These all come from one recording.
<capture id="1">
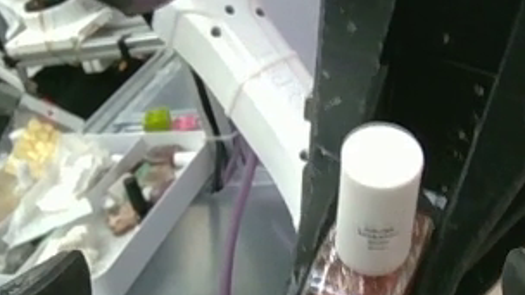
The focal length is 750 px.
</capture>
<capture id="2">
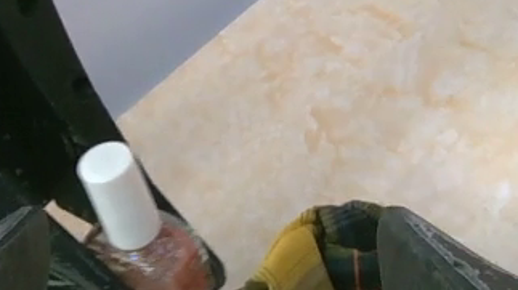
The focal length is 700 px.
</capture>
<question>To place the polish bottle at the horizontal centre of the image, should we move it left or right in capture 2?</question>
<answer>Right.</answer>
